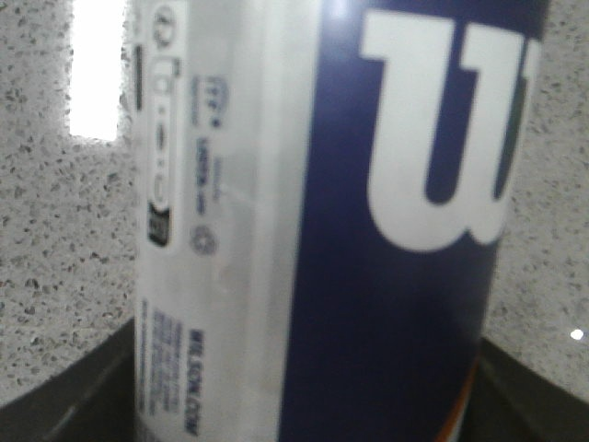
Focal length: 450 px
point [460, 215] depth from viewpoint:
0.073 m
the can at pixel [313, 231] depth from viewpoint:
0.068 m
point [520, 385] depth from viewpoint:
0.077 m
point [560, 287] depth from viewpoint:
0.199 m
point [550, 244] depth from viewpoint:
0.194 m
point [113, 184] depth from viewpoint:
0.155 m
